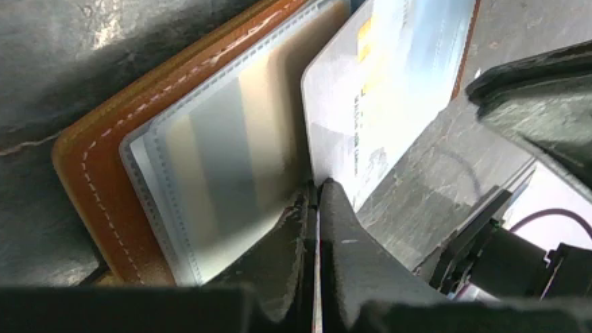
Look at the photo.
<question>What is the lateral distance, with direction, from the gripper tips to the card holder located at <93, 173>?
[A] right by 35mm
[B] left by 35mm</question>
<answer>B</answer>
<question>what depth is the card holder located at <93, 173> at
[A] 178mm
[B] 19mm
[C] 84mm
[D] 40mm</question>
<answer>C</answer>
